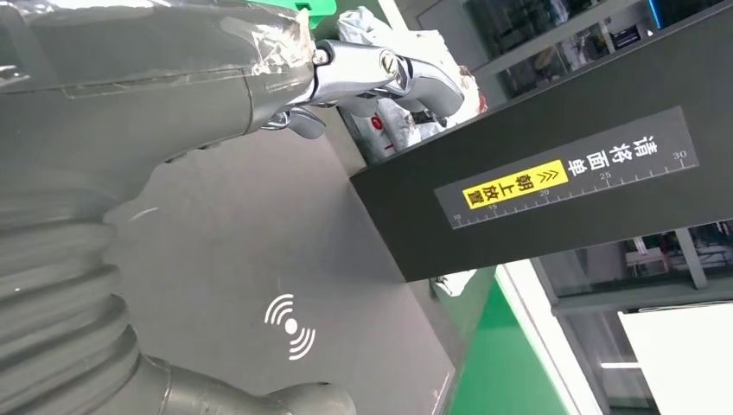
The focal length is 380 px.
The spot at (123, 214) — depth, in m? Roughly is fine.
About 0.21 meters.
